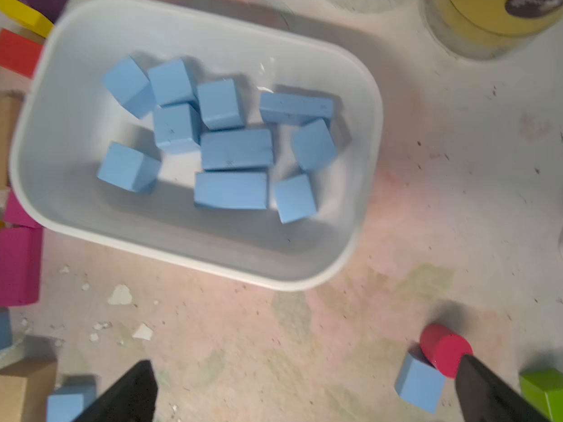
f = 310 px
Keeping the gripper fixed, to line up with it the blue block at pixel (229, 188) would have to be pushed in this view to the right.
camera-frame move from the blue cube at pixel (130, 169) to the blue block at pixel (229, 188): 7.8 centimeters to the right, 1.4 centimeters down and 1.1 centimeters forward
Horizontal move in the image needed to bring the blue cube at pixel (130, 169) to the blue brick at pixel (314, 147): right.
